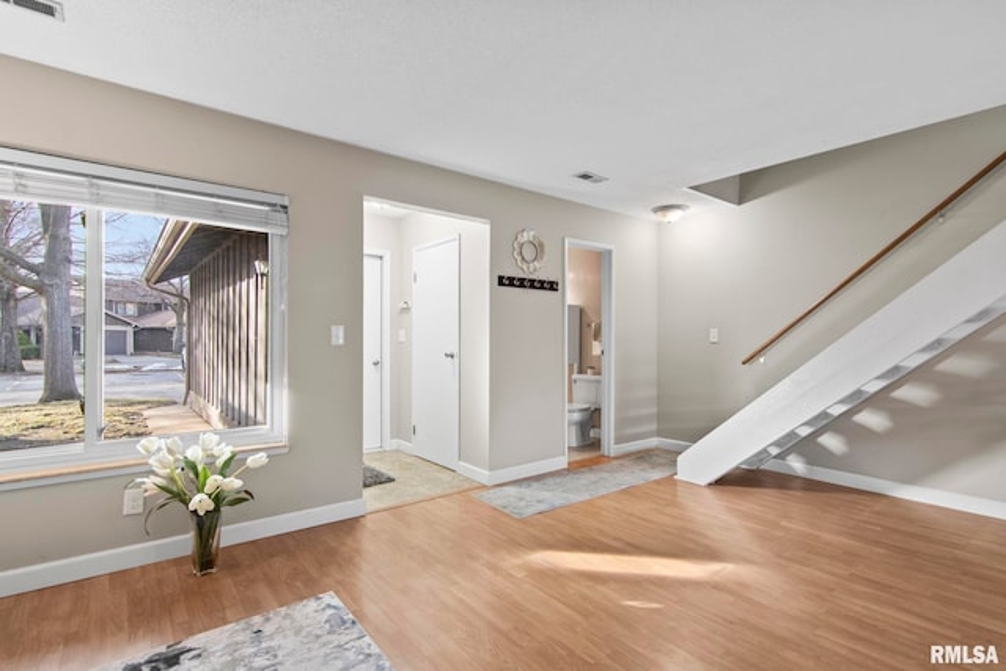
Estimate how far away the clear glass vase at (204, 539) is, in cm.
254.9
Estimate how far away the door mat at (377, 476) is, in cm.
425.4
